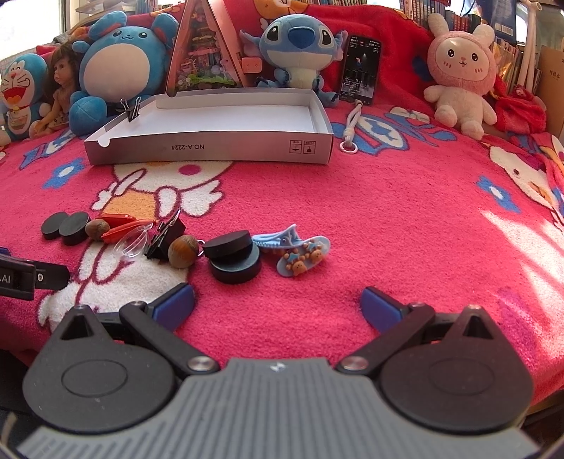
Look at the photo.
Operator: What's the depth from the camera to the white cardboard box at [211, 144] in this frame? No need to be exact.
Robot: 26 cm
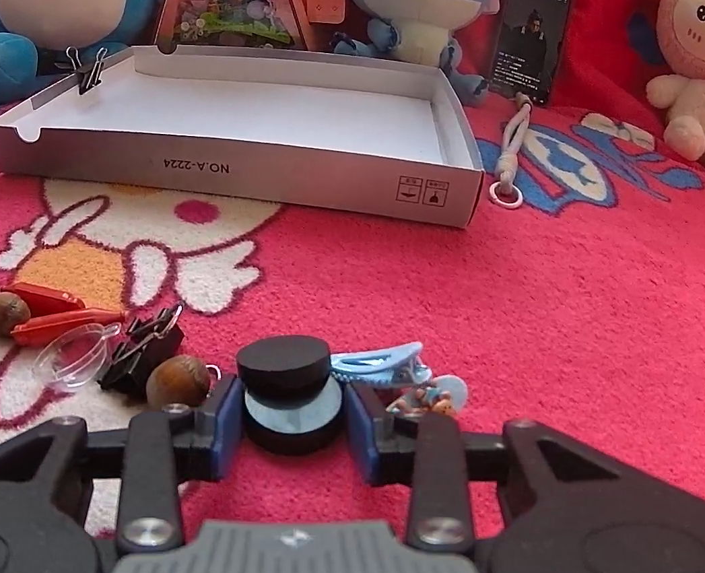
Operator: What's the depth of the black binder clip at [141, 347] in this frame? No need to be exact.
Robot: 16 cm
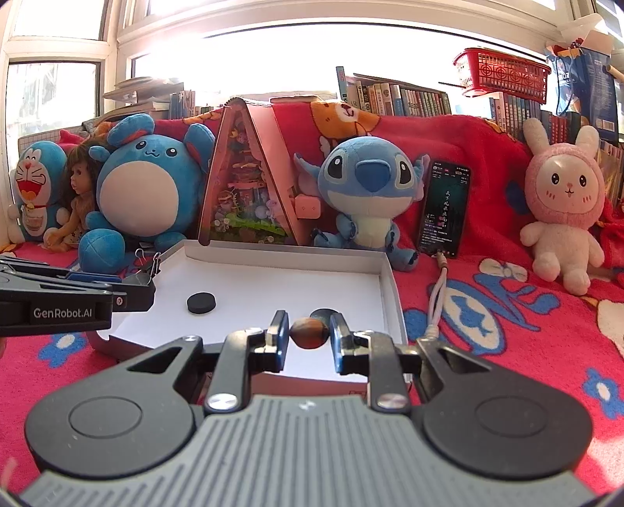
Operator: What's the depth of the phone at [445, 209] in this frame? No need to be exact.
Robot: 47 cm
